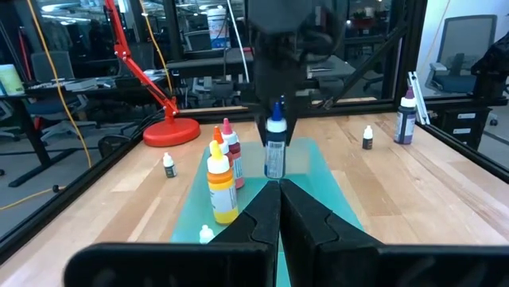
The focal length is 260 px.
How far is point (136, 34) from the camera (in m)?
2.552
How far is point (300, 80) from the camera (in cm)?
30.9
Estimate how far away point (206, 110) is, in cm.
80.2
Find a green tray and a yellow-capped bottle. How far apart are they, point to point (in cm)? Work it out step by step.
Green tray: at (308, 172), depth ≈ 46.5 cm
Yellow-capped bottle: at (219, 174), depth ≈ 33.3 cm
Gap in the image plane ≈ 14.1 cm
Depth gap = 46.5 - 33.3 = 13.2 cm
Straight-line distance = √(gap in the image plane² + depth gap²) = √(14.1² + 13.2²) = 19.3 cm
